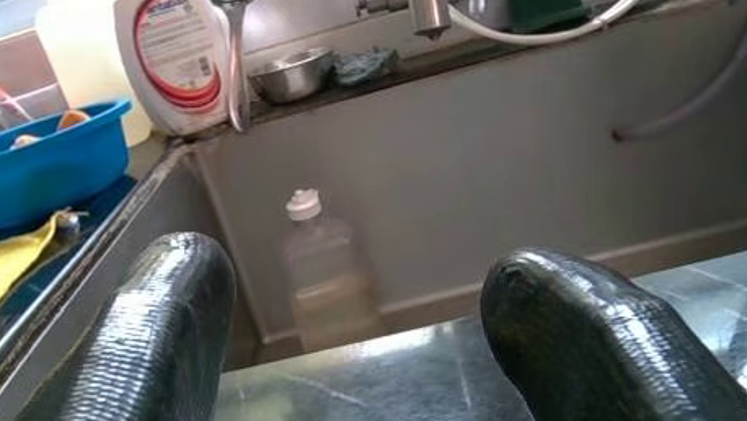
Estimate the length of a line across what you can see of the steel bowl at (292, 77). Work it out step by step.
True size ≈ 7.2 cm
Edges: (259, 91), (332, 62)
Size in the image = sqrt((332 - 259)^2 + (91 - 62)^2) = 79 px
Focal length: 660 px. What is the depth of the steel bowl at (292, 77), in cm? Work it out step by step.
Distance from the camera = focal length * true size / size in the image = 660 * 7.2 / 79 = 60.2 cm
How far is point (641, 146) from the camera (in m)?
0.61
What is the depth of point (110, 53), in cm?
59.7
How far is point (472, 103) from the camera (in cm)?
59.2
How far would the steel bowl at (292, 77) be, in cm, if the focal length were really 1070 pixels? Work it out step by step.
Distance from the camera = focal length * true size / size in the image = 1070 * 7.2 / 79 = 97.5 cm
